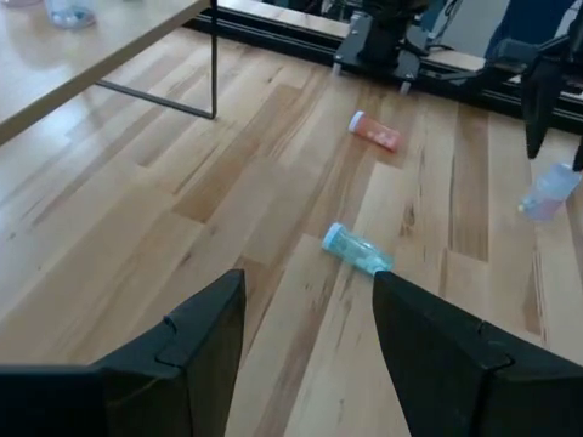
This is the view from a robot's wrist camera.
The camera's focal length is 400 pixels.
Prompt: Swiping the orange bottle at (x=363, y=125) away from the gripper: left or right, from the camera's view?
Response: right

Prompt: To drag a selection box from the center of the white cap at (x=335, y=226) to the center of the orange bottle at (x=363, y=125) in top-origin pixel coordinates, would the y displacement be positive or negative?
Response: negative

